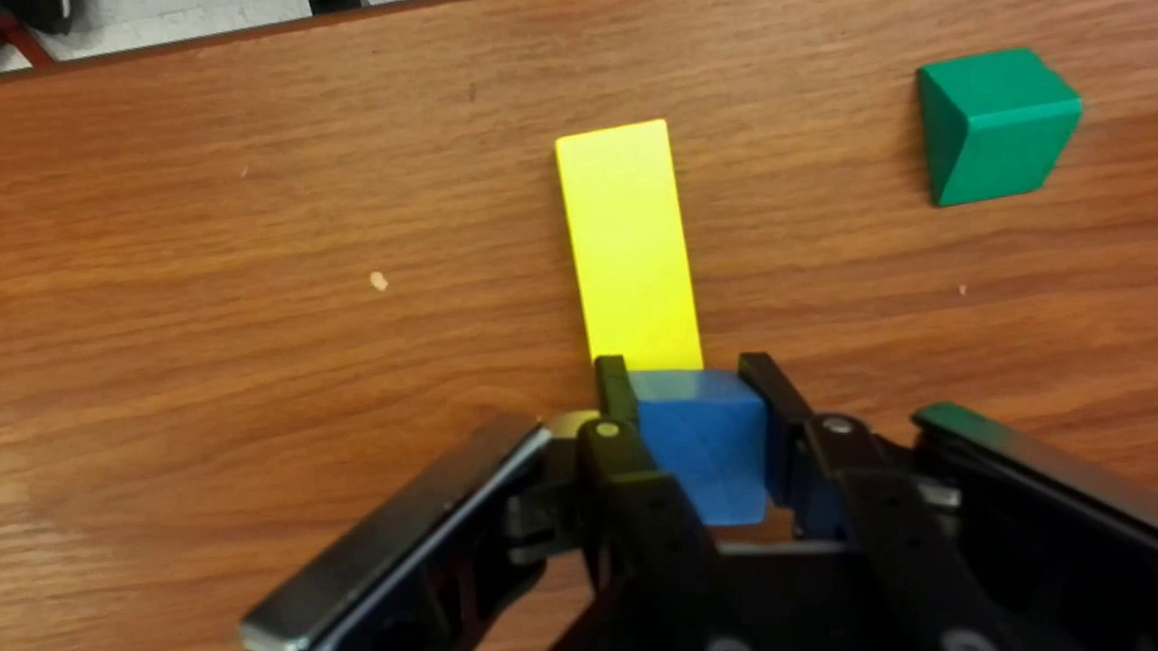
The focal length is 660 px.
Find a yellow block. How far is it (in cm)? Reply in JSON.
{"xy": [617, 174], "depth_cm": 18.0}
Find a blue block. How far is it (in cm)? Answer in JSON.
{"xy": [701, 410], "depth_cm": 14.6}
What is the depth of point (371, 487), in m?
0.205
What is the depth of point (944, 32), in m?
0.190
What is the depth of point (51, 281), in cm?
19.8
